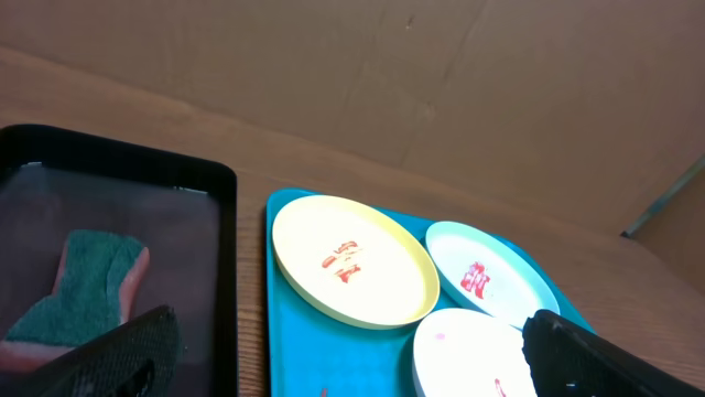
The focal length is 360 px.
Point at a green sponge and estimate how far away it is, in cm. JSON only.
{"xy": [74, 314], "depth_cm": 21.0}
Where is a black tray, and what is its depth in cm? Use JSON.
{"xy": [84, 181], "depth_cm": 32.2}
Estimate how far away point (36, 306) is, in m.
0.206
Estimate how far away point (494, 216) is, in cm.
65.5
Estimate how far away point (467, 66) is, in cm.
59.0
